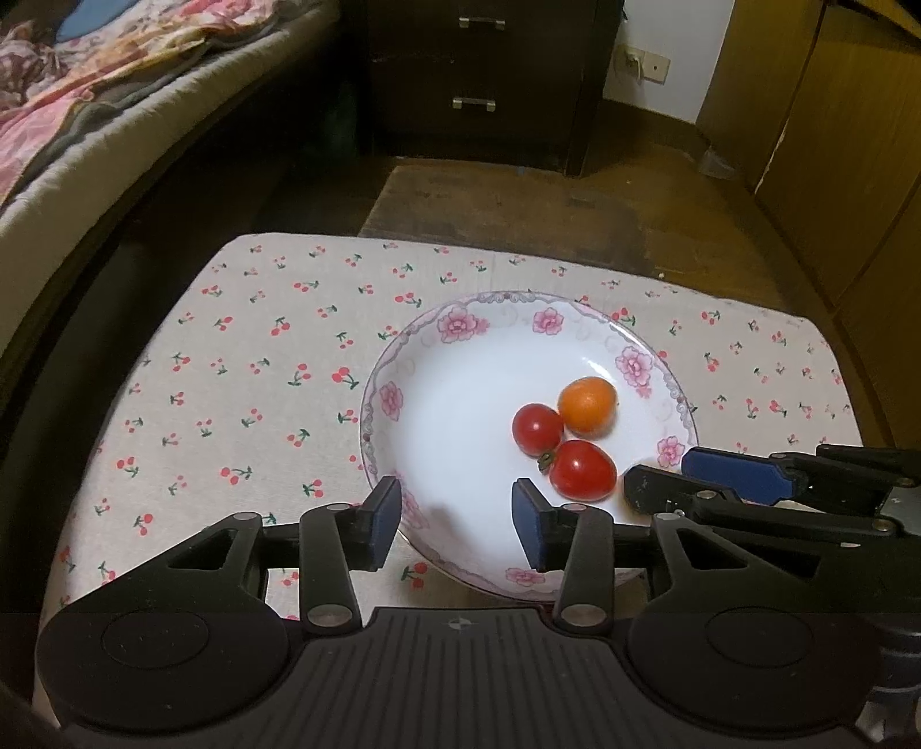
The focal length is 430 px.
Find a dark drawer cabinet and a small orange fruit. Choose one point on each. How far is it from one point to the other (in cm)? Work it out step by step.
Dark drawer cabinet: at (477, 75), depth ≈ 73.8 cm
Small orange fruit: at (588, 404), depth ≈ 22.4 cm
Offset across the image ≈ 67.2 cm
Depth offset = 73.8 − 22.4 = 51.4 cm
Total distance = √(offset across the image² + depth offset²) = √(67.2² + 51.4²) = 84.6 cm
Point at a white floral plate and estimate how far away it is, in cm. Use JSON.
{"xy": [454, 369], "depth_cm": 26.1}
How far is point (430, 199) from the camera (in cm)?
40.2
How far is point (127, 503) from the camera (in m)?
0.197
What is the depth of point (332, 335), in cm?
28.4
